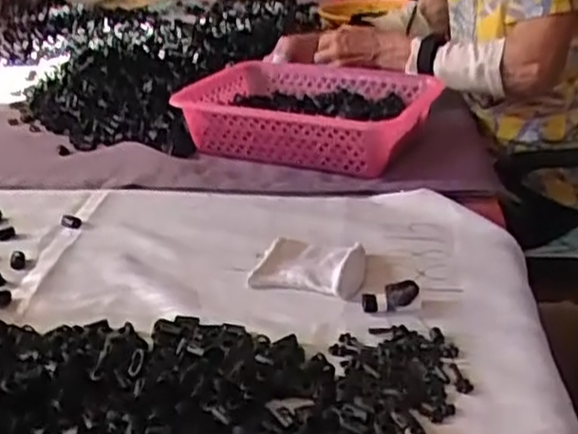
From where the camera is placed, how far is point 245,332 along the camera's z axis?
554mm

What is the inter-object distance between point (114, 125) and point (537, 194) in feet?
1.685

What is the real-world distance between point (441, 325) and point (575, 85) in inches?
13.82

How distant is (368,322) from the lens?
0.562 meters

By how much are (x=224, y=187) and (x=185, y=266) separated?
5.60 inches

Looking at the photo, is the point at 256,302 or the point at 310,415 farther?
the point at 256,302

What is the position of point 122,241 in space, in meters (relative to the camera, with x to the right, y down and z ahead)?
(-0.159, 0.024, 0.698)

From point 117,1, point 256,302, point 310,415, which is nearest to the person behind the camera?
point 310,415

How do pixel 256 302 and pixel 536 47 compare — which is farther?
pixel 536 47

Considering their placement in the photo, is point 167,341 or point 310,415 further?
point 167,341

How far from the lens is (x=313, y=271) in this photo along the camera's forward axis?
0.623 m

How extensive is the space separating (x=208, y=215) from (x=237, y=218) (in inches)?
1.24

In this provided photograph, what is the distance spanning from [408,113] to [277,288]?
9.05 inches

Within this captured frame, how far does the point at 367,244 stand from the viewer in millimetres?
640

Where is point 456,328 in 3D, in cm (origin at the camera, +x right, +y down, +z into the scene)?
(12.6, 8.3, 54.2)

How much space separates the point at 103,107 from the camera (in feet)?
3.072

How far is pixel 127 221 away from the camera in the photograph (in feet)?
2.408

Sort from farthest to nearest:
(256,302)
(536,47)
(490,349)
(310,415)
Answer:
1. (536,47)
2. (256,302)
3. (490,349)
4. (310,415)

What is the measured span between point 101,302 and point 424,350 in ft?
0.904

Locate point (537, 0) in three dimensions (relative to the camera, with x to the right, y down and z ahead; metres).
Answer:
(0.221, -0.192, 0.643)

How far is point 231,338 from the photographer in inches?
21.26

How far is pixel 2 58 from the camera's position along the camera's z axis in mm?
1204

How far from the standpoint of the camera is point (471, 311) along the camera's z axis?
0.557m
